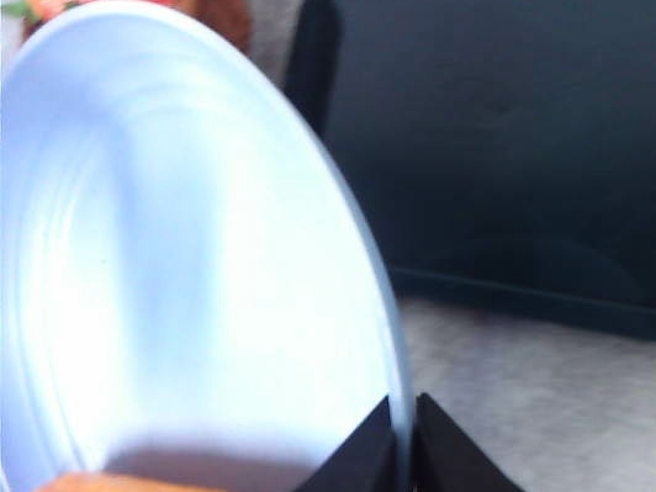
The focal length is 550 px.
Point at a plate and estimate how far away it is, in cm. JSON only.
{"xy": [201, 328], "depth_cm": 17.3}
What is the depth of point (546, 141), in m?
0.22
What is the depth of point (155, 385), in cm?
18.4
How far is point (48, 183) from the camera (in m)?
0.19
